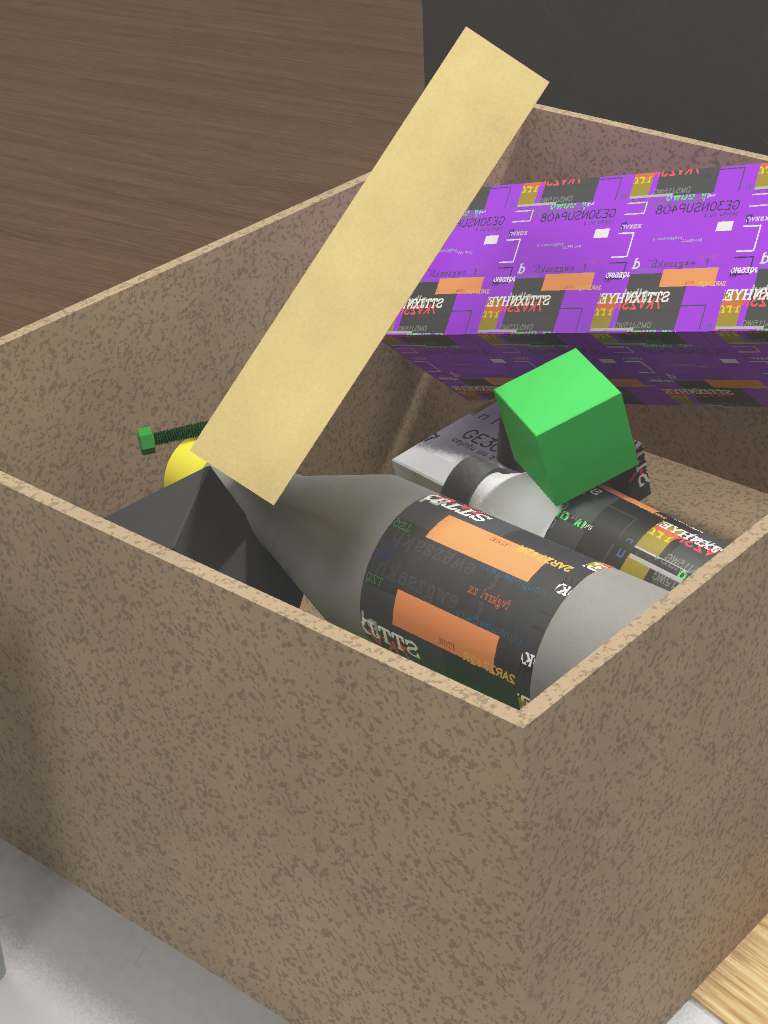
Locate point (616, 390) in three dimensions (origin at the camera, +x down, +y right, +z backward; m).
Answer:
(-0.045, 0.086, -0.692)

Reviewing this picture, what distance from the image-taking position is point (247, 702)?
562 mm

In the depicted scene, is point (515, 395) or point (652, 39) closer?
point (515, 395)

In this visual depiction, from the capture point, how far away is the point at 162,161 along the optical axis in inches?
135.04

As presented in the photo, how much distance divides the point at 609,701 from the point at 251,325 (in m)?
0.335

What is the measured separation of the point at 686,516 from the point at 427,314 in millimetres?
175

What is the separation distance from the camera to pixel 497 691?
0.630 m

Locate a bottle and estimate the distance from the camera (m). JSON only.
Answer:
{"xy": [438, 578], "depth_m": 0.638}

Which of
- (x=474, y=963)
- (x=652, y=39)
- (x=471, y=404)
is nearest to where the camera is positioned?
(x=474, y=963)

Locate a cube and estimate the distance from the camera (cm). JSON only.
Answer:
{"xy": [567, 426], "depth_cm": 68.9}

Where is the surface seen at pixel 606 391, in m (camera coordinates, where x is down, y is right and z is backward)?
(-0.045, 0.083, -0.693)

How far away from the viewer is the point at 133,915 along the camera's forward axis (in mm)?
669

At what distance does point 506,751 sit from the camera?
0.491 m

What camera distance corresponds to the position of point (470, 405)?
0.945 m

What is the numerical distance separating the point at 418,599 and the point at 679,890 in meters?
0.131

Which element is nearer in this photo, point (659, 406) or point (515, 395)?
point (515, 395)

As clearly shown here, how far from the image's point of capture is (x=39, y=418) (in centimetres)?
72.2

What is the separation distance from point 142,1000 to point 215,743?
4.44 inches

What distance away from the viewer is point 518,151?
0.908 metres
